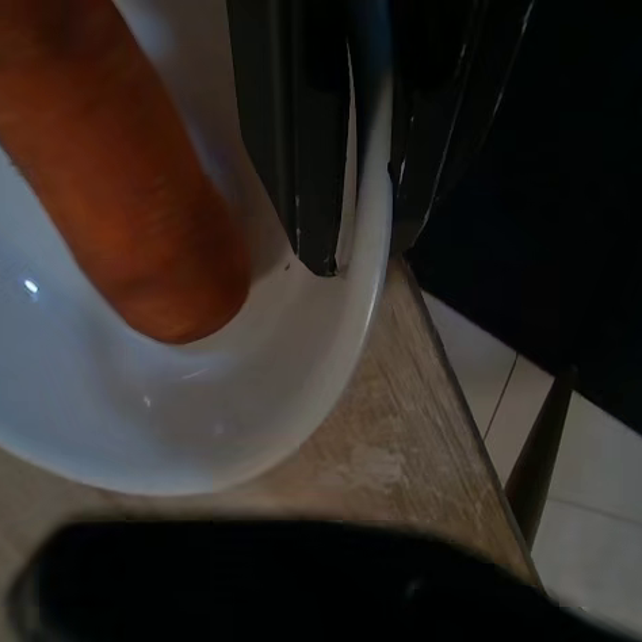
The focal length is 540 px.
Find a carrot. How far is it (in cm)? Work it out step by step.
Location: (123, 175)
Endpoints: (28, 184), (165, 87)
Apparent size = √((165 − 28)² + (184 − 87)²) = 168 px
Actual size ≈ 3.8 cm
Depth = focal length × actual size / apparent size = 540 × 3.8 / 168 = 12.2 cm
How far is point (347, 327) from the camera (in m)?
0.088
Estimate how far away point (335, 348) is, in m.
0.091
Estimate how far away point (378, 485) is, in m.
0.203
